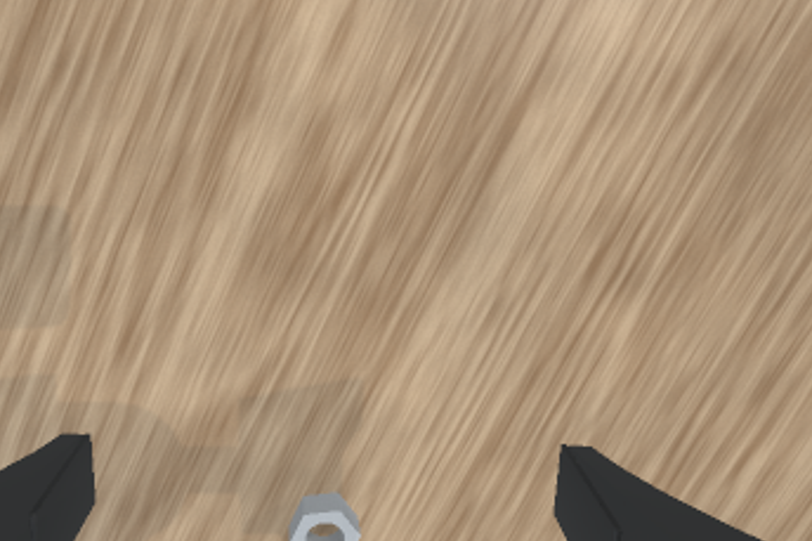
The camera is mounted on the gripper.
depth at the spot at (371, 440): 213 mm
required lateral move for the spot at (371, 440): Right
